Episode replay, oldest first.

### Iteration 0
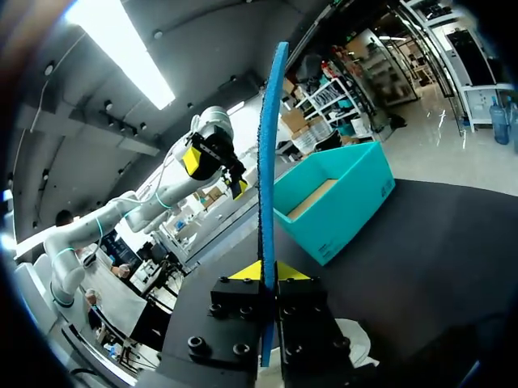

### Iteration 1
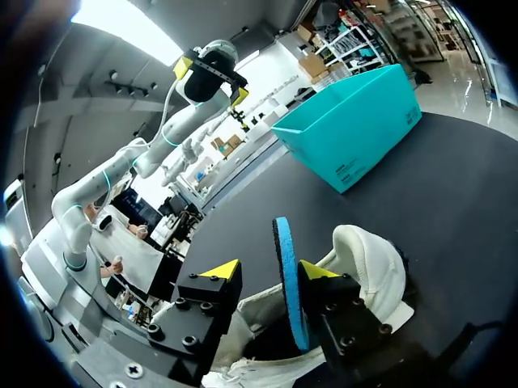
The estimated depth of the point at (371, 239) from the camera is 9cm.
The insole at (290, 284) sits 8cm from the camera.
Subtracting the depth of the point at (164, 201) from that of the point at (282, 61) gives -127cm.
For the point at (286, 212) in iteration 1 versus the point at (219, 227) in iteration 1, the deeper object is the point at (219, 227) in iteration 1.
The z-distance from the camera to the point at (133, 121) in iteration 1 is 306cm.
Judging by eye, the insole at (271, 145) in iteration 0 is 8cm from the camera.
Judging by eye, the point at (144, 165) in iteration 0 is 393cm from the camera.
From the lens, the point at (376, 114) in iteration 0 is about 222cm away.
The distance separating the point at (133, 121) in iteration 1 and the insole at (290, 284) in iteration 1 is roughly 516cm.
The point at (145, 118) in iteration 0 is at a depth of 279cm.
